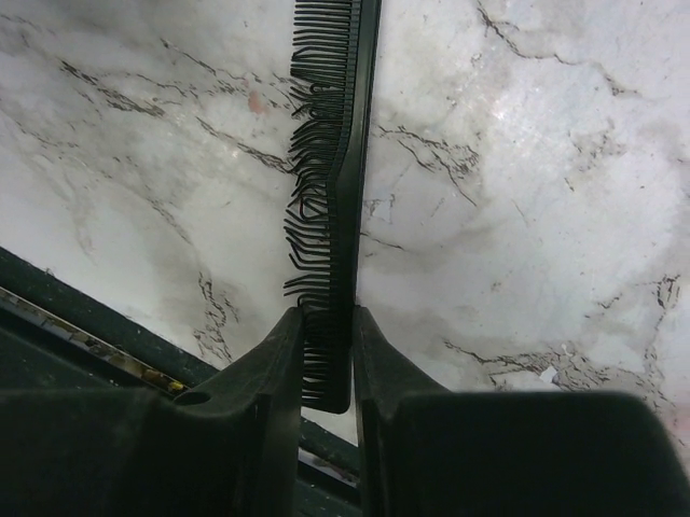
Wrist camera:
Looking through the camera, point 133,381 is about 170 millimeters away.
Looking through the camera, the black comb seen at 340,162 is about 129 millimeters away.
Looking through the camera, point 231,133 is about 128 millimeters away.
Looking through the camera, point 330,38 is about 118 millimeters away.
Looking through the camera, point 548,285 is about 148 millimeters away.
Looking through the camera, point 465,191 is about 135 millimeters away.
